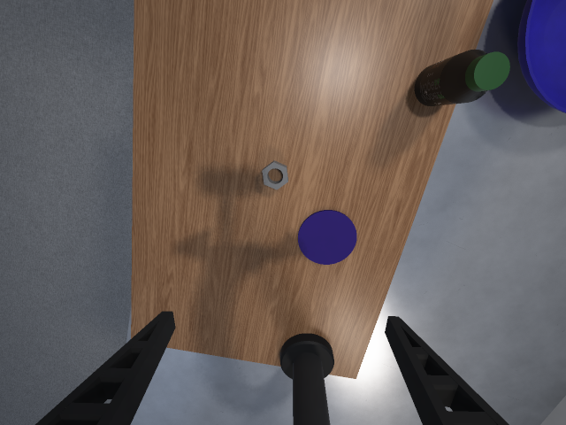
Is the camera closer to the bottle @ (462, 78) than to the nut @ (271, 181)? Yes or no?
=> yes
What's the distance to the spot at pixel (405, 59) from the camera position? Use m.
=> Estimated at 0.324 m.
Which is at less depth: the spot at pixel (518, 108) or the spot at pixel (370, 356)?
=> Going with the spot at pixel (518, 108).
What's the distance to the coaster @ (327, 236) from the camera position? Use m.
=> 0.395 m, roughly.
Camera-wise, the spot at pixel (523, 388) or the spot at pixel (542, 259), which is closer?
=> The spot at pixel (542, 259) is nearer the lens.
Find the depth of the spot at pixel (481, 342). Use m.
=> 0.452 m, roughly.
